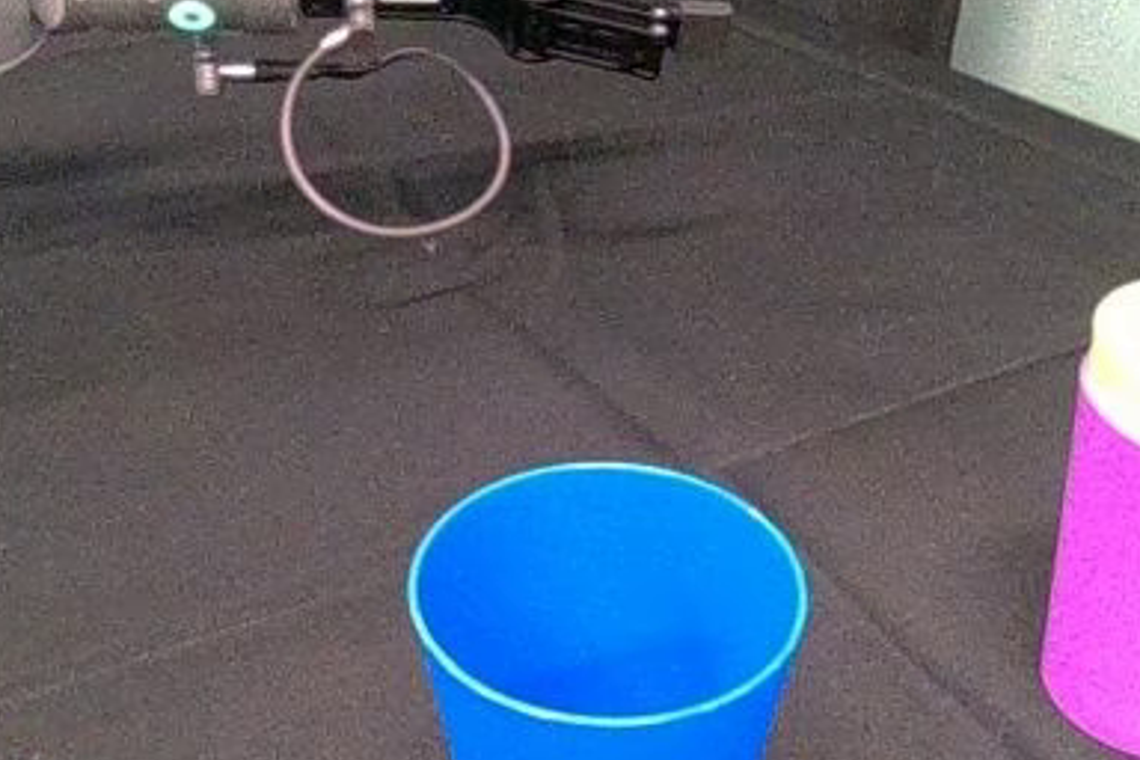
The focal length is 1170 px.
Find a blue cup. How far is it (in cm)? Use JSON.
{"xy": [604, 607], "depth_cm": 22.8}
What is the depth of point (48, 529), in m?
0.333
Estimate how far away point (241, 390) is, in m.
0.394
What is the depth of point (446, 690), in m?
0.178
